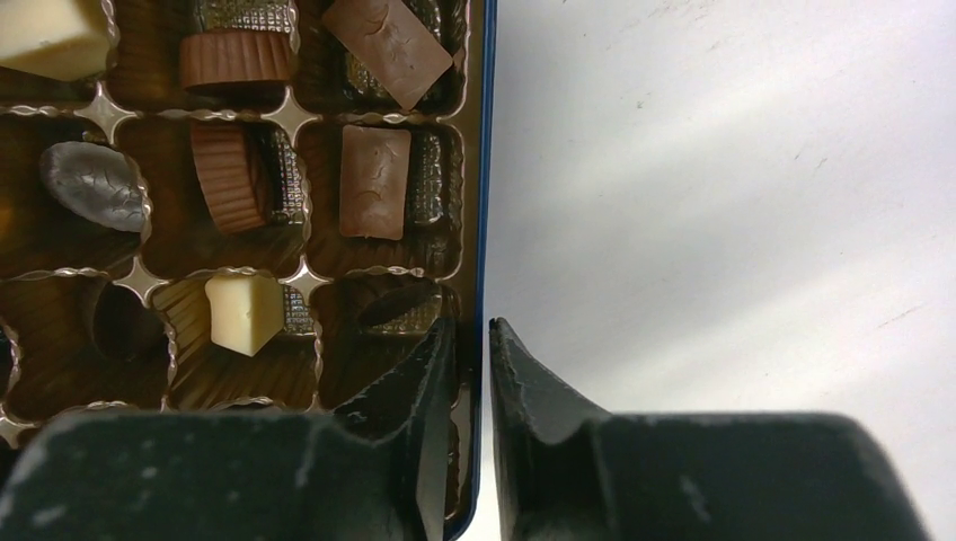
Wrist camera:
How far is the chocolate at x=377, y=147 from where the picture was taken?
Roughly 15.3 cm.

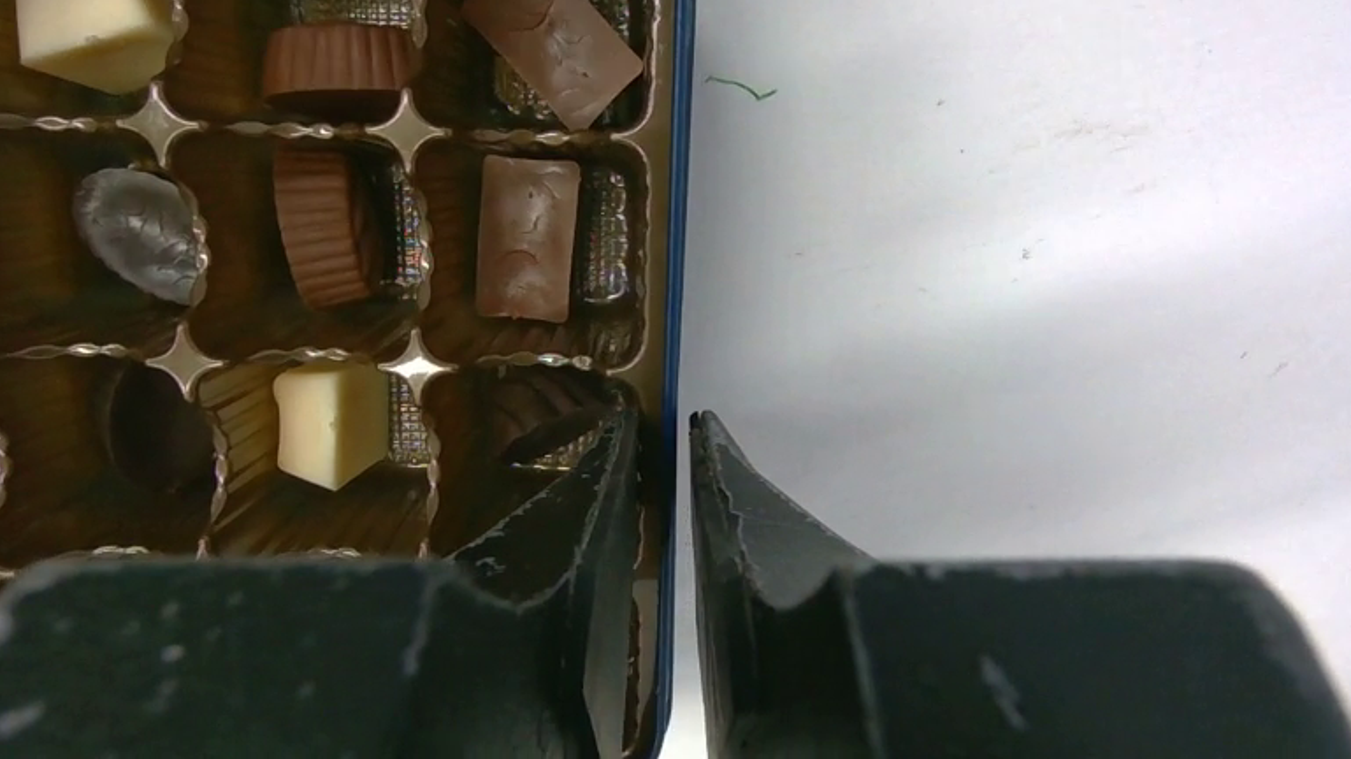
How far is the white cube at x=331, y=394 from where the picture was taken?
Roughly 16.5 cm.

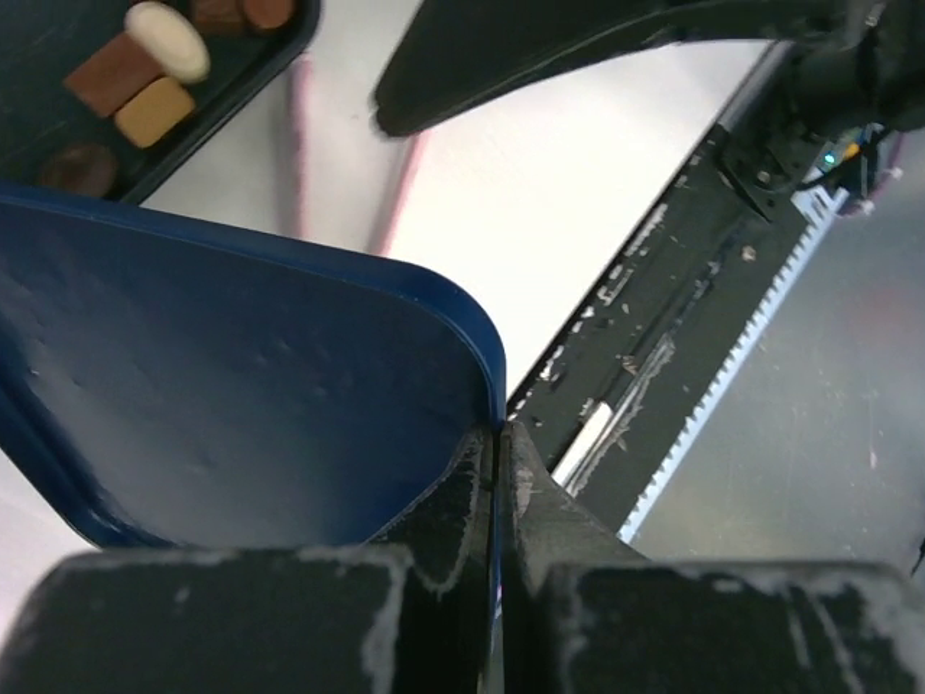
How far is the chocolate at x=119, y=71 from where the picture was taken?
Roughly 27.6 cm.

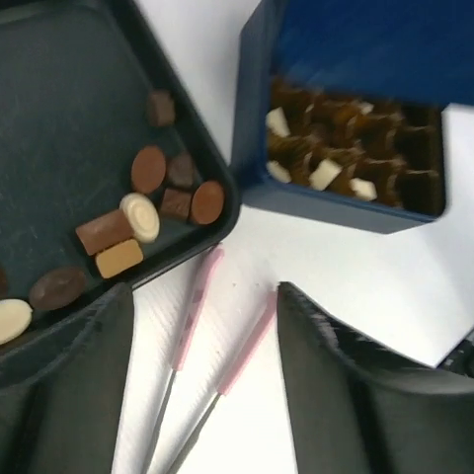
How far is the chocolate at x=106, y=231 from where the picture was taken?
Roughly 29.9 cm.

